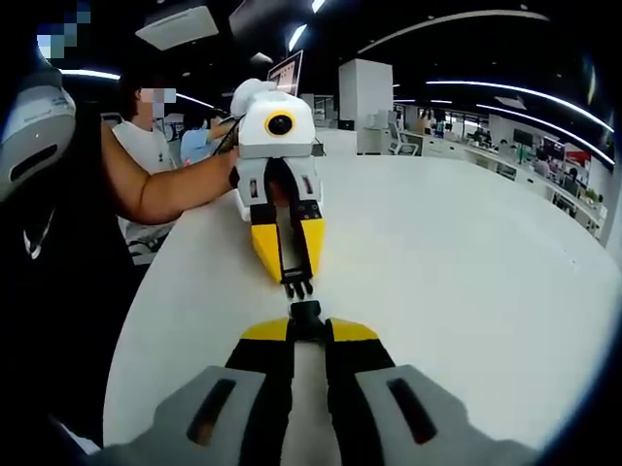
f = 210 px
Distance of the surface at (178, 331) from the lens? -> ~11.8 centimetres.
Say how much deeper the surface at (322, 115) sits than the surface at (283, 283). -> ~514.5 centimetres.
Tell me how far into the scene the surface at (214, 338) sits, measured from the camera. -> ~11.8 centimetres.
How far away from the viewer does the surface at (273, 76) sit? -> ~76.8 centimetres.
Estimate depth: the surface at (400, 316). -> ~12.8 centimetres.
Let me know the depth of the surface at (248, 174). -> ~18.7 centimetres.
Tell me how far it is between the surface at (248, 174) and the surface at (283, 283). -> ~10.9 centimetres.
